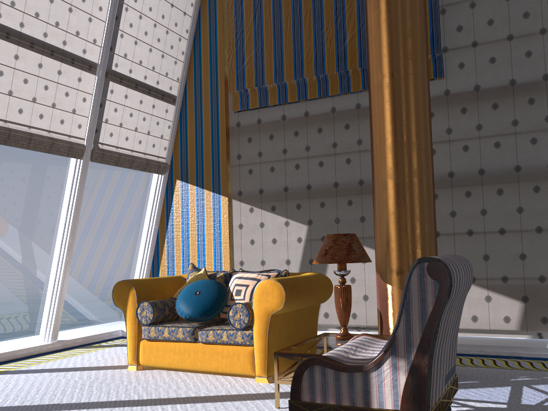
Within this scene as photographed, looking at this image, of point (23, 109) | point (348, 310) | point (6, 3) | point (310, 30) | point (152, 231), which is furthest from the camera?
point (152, 231)

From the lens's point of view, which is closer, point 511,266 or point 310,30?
point 511,266

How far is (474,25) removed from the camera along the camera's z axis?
18.8ft

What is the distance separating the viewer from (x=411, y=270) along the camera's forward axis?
2.33m

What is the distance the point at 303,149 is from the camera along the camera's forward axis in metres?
6.54

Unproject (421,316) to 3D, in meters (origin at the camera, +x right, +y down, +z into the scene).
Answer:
(0.64, 0.48, 2.29)

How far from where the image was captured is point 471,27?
573 centimetres

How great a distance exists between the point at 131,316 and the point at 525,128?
4.30 meters

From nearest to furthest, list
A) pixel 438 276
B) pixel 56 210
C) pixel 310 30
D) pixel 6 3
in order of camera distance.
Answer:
pixel 438 276 < pixel 6 3 < pixel 310 30 < pixel 56 210

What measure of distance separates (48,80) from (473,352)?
5021 millimetres

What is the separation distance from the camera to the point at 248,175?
6868mm

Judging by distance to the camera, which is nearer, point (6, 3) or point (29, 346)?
point (6, 3)

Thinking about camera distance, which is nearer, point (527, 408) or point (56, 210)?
point (527, 408)

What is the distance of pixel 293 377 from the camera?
2.53 m

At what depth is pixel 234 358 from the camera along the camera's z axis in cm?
432

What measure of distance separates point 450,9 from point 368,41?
77.6 inches

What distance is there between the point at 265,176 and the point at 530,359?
3612mm

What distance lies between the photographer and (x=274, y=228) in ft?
21.8

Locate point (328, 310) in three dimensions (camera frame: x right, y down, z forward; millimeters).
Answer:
(643, 1238, 6244)

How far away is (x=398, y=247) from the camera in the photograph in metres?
4.11

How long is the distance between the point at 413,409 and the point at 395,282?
190cm

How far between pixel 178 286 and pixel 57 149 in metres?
1.97

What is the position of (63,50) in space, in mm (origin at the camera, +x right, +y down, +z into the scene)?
(-2182, -1602, 5629)
